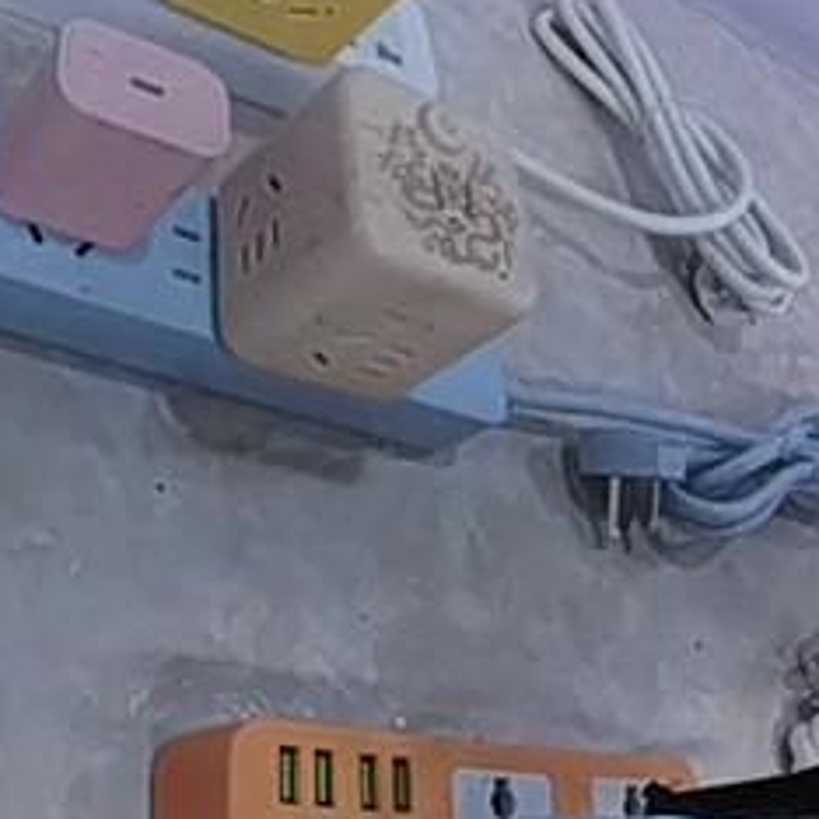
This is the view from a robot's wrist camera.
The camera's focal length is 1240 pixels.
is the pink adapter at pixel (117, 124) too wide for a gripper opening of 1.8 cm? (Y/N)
Y
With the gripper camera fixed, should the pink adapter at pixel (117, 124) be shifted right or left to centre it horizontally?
right
